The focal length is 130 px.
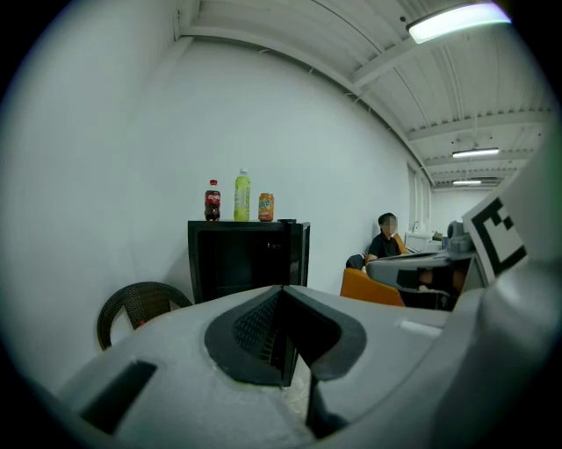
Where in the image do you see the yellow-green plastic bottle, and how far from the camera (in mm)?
[242, 195], 499 mm

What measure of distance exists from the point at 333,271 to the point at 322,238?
389mm

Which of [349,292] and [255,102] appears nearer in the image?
[255,102]

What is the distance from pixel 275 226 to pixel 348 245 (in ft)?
3.662

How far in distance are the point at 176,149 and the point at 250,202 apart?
58.4 centimetres

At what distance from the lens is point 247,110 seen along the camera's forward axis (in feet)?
2.556

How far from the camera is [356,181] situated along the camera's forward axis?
131.0cm

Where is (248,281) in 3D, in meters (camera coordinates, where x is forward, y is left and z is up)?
(0.782, 0.204, -0.375)

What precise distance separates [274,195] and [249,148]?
36.8 cm

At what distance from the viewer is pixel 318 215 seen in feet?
3.608

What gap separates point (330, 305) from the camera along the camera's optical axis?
2.87 inches

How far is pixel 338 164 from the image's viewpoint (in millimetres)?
1180

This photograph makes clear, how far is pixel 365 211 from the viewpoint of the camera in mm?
1420

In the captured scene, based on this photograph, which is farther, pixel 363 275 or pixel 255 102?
pixel 363 275

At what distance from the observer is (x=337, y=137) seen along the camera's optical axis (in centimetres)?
116.7

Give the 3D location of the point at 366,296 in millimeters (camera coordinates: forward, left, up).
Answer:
(1019, -796, -696)

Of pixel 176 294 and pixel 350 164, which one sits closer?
pixel 176 294

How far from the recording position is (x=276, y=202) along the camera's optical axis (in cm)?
92.5
